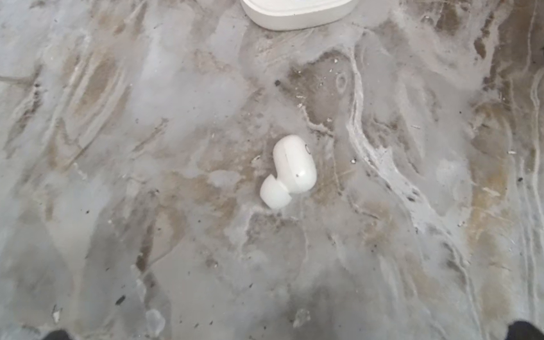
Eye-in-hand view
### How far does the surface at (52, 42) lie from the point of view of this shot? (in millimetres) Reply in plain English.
The surface at (52, 42) is at a depth of 201 millimetres.

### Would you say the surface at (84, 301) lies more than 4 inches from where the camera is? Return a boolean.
True

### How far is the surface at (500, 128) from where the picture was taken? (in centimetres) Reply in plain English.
In camera coordinates, the surface at (500, 128) has a depth of 17.8 centimetres.

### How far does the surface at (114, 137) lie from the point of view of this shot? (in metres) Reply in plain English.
In camera coordinates, the surface at (114, 137) has a depth of 0.185 metres.

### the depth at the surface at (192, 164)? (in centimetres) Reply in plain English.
The camera is separated from the surface at (192, 164) by 18.1 centimetres.

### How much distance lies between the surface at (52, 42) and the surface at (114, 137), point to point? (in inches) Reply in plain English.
distance from the surface at (52, 42) to the surface at (114, 137) is roughly 2.3 inches

